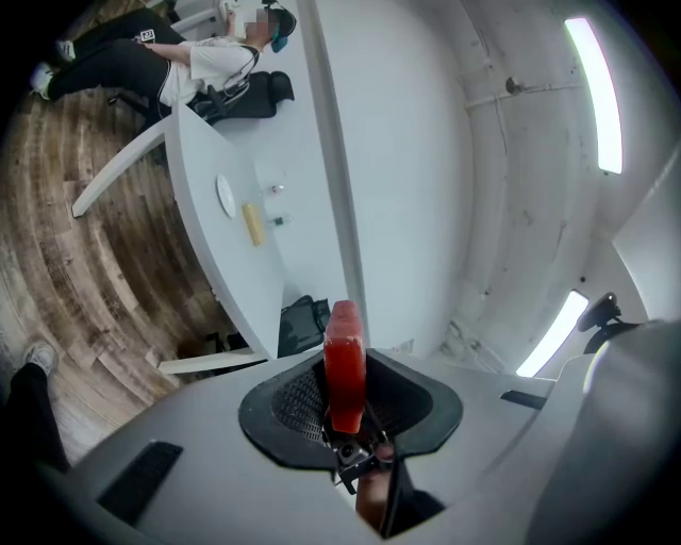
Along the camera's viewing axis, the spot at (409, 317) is 2.09 m out.
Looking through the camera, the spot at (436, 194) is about 1.43 m away.
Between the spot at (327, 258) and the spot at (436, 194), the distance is 1.32 m.
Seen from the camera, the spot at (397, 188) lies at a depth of 1.31 m.
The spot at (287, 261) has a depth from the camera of 1.45 m.
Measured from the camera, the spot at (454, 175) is 1.38 m away.
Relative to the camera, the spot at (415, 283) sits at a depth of 1.84 m.
